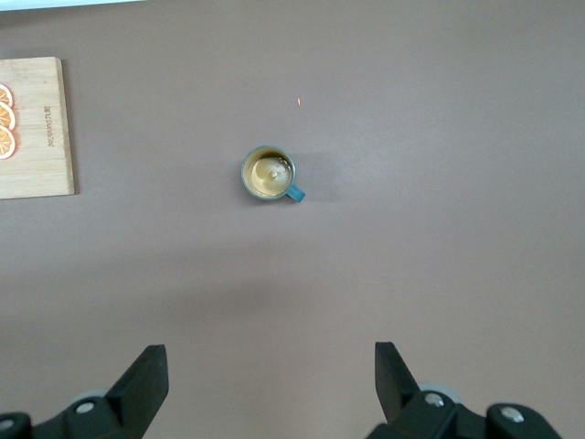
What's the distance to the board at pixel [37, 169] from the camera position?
61.5 cm
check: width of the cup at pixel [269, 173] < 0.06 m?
no
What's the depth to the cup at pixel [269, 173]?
62.7 cm
